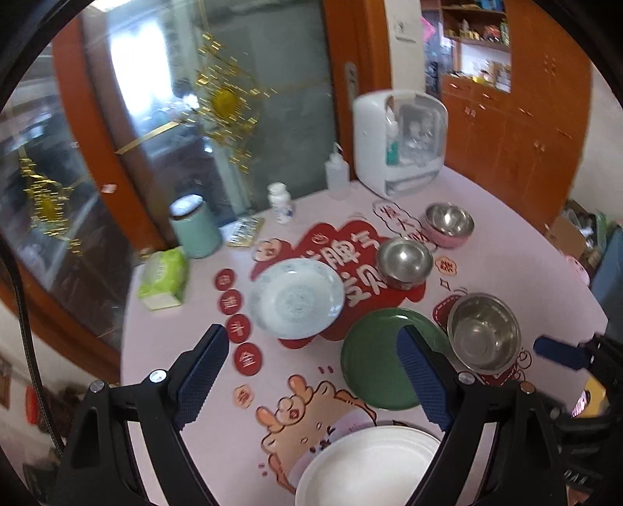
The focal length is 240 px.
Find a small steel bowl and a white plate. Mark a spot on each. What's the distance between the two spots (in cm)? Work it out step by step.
Small steel bowl: pixel (405, 262), depth: about 44.3 cm
White plate: pixel (297, 297), depth: about 45.3 cm
Difference in the image plane: about 22.2 cm
Depth difference = 45.3 - 44.3 = 1.0 cm
Distance = sqrt(difference in the image plane^2 + depth difference^2) = sqrt(22.2^2 + 1.0^2) = 22.2 cm
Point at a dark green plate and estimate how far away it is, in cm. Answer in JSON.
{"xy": [373, 371], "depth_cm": 34.0}
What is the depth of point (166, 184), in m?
0.538
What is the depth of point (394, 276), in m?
0.425
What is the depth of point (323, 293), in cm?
44.9
